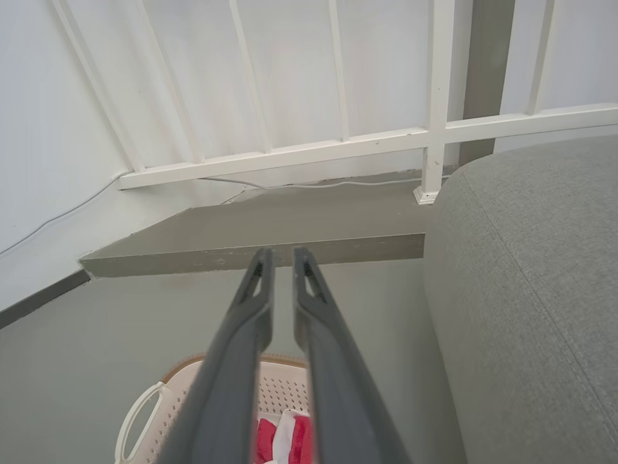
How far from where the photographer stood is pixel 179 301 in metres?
0.768

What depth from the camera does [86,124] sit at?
0.753 metres

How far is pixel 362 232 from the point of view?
30.28 inches

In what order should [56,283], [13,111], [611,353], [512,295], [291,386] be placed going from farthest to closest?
[56,283] > [13,111] > [291,386] > [512,295] > [611,353]

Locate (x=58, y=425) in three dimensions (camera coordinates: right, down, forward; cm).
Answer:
(-47.5, 37.1, 53.5)

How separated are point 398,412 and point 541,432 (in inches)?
12.10

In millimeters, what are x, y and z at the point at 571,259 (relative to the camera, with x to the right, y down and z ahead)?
(212, 22, 272)

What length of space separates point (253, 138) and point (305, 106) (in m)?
0.197

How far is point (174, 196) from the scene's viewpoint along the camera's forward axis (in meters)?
0.983

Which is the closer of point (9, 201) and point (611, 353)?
point (611, 353)

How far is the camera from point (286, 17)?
0.827 m

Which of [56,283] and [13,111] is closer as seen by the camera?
[13,111]

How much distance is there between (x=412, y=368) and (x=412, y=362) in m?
0.012

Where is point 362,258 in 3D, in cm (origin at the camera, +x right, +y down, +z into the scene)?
(12.8, 6.3, 78.2)

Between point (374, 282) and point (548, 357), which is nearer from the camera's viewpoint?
point (548, 357)

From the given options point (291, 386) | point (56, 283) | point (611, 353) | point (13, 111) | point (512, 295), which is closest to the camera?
point (611, 353)

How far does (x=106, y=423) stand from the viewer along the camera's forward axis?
0.533 meters

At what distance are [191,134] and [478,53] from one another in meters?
0.766

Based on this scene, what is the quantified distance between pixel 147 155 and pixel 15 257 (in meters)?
0.452

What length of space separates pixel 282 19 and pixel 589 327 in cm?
91.2

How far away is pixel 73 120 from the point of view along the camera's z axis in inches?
28.73

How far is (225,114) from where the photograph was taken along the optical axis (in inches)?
38.65

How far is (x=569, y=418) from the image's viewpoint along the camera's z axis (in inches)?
8.19
